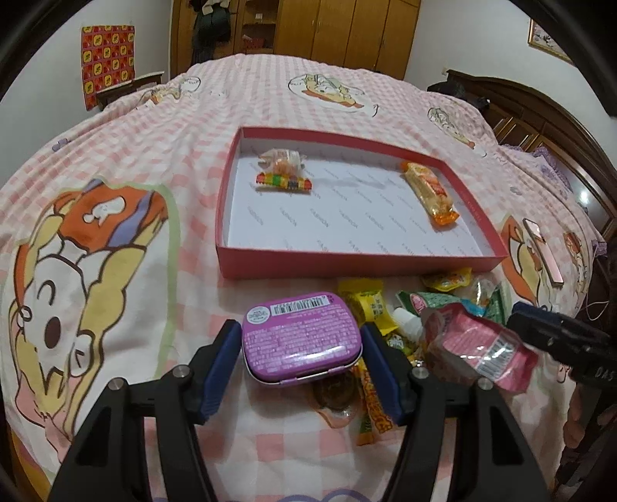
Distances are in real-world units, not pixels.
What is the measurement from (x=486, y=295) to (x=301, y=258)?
158 mm

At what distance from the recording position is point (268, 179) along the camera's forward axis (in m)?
0.204

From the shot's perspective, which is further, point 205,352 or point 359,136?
point 359,136

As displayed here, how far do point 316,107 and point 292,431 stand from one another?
1.890 feet

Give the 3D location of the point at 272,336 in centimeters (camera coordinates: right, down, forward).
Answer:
(-1.2, 3.4, 10.8)

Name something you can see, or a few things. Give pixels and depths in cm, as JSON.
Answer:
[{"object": "purple tin", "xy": [302, 338], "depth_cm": 10.6}, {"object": "red box", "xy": [347, 267], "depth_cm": 15.3}]

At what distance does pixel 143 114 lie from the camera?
0.356 m

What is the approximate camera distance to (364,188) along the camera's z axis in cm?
23.5

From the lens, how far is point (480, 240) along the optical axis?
219 mm

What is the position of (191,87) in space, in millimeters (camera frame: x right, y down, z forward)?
(-319, -528, 508)

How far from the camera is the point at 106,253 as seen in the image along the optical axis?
0.134 metres

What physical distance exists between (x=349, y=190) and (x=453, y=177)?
0.168 meters

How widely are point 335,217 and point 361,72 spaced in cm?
97.9

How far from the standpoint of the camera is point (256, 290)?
15.4cm

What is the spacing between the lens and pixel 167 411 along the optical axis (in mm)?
54

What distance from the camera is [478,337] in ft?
0.268

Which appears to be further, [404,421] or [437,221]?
[437,221]
